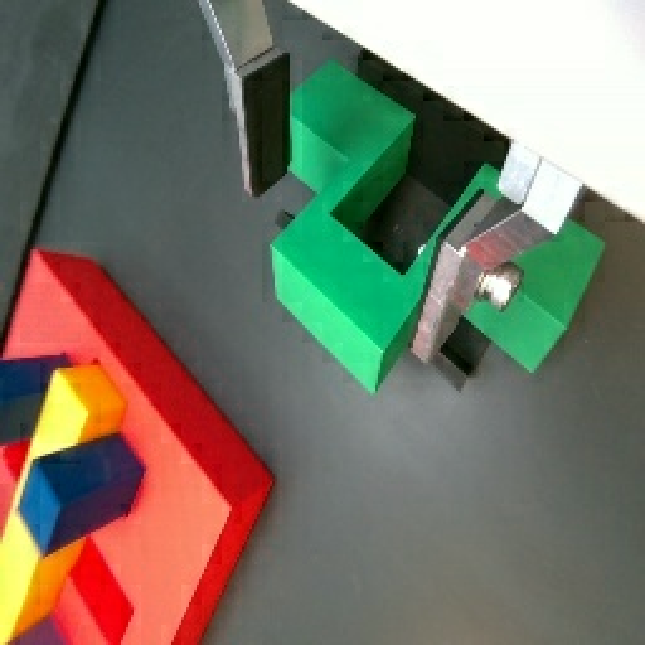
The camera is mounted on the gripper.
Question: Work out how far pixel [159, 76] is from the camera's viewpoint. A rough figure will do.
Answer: 13 inches.

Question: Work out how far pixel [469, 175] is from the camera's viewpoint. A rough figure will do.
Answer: 8 inches.

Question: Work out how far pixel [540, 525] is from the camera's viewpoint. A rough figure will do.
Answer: 8 inches.

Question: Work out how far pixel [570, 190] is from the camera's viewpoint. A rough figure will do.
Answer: 3 inches.

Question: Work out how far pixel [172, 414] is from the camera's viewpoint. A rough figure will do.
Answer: 10 inches.

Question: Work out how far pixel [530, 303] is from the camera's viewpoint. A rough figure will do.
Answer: 6 inches.

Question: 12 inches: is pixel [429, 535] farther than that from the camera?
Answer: No.

